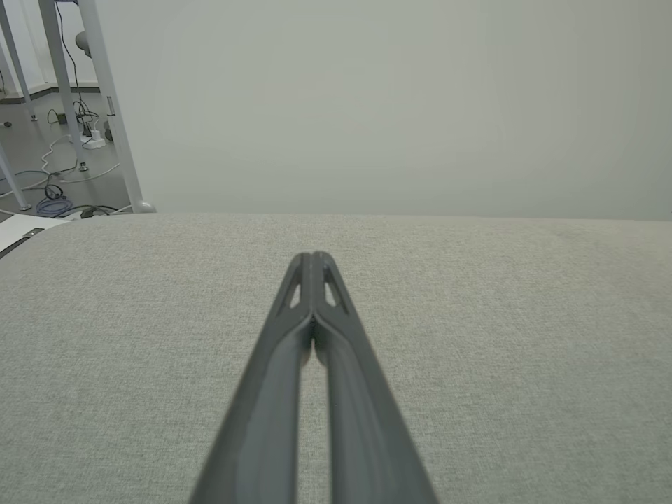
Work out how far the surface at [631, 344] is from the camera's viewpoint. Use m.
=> 0.306 m, roughly.
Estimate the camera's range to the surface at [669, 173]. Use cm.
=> The camera is 73.0 cm from the surface at [669, 173].
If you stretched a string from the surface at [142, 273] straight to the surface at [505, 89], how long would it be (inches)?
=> 25.1 in
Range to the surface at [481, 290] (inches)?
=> Roughly 13.5 in from the viewpoint.
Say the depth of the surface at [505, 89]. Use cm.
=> It's about 60.9 cm away.
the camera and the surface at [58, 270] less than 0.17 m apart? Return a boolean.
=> false
